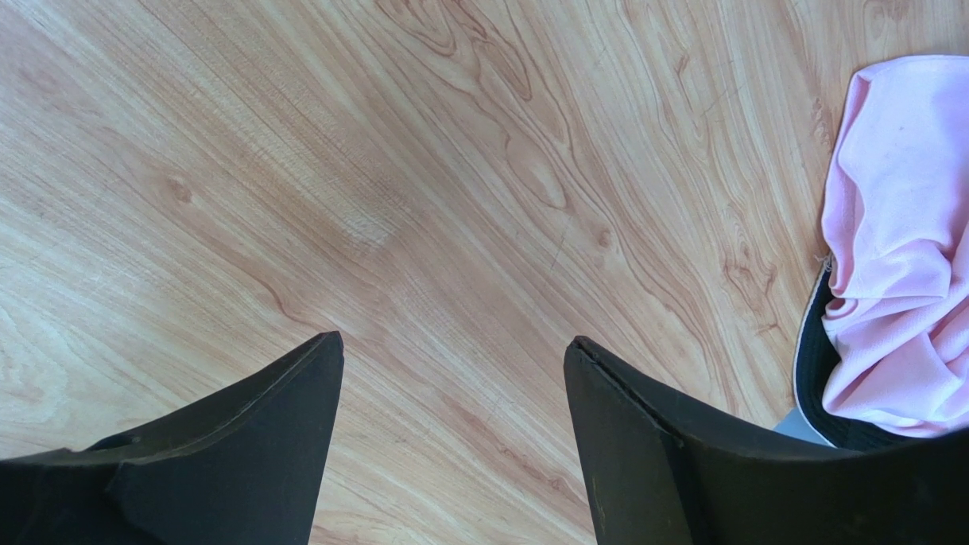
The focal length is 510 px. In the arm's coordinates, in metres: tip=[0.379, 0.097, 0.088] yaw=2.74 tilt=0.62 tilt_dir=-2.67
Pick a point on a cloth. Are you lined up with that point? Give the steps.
Cloth: pixel (896, 189)
Going straight down, the gripper lands at: (380, 261)
Error right in the image ~ 0.303 m
Error up in the image ~ 0.004 m
Image right, in the arm's axes = (cos(yaw), sin(yaw)) = (cos(2.74), sin(2.74)) = (-0.920, 0.391)
Image up, in the arm's axes = (-sin(yaw), cos(yaw)) = (-0.391, -0.920)
Move = error right * image right + error up * image up = 0.303 * (-0.920, 0.391) + 0.004 * (-0.391, -0.920) = (-0.280, 0.115) m
Target = tip + move = (0.379, 0.097) + (-0.280, 0.115) = (0.099, 0.212) m
Length of the move = sqrt((-0.280)**2 + 0.115**2) = 0.303 m
Lined up (within 0.02 m)? 0.303 >= 0.02, so no
